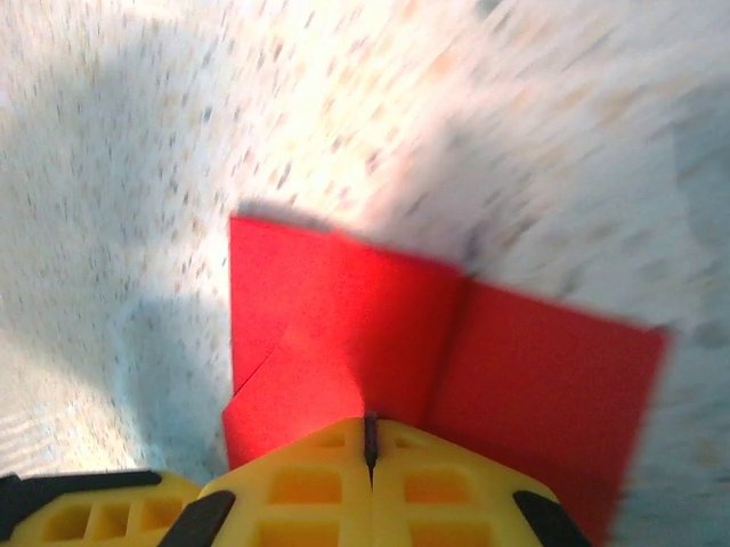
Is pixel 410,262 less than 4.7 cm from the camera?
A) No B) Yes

A

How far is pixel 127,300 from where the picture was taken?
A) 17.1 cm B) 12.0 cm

A

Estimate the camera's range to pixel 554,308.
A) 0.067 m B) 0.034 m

A

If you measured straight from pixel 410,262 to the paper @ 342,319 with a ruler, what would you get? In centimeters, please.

2.1 cm

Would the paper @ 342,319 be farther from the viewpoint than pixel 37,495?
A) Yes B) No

B

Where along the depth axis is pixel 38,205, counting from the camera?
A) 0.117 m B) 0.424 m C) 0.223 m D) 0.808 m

C

